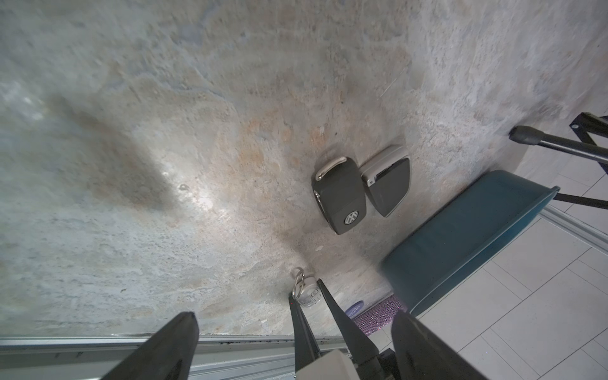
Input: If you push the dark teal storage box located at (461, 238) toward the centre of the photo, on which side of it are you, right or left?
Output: right
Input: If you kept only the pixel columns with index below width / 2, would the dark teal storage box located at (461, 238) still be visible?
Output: no
